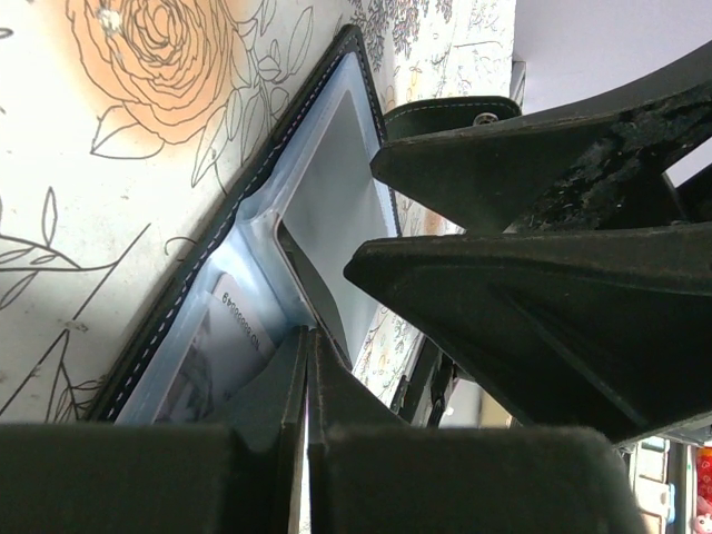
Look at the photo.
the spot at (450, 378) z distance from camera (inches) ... 14.7
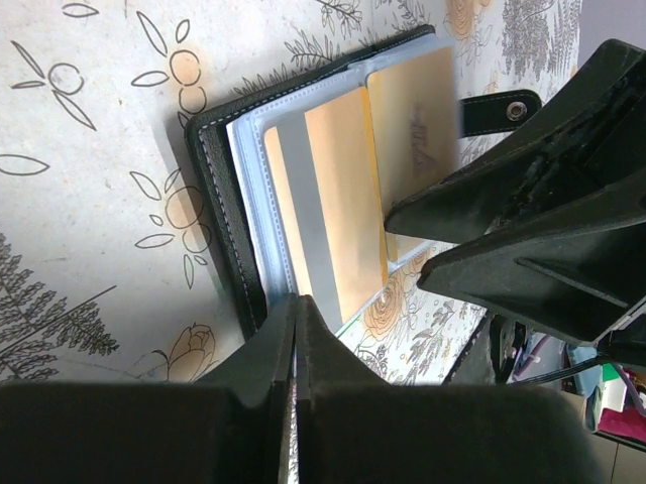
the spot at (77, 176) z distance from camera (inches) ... 3.7
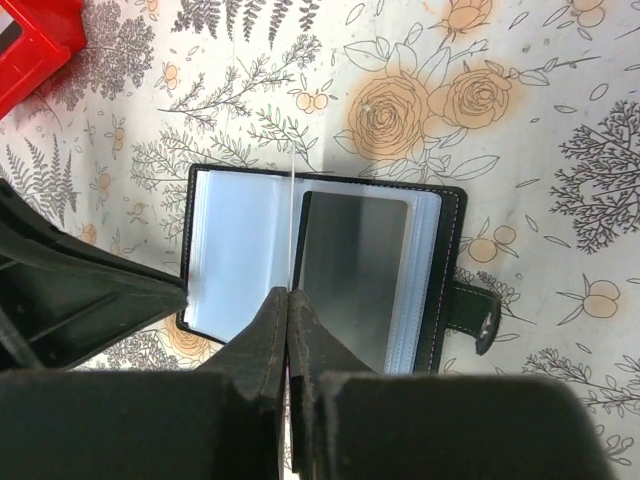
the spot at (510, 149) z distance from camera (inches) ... 7.4
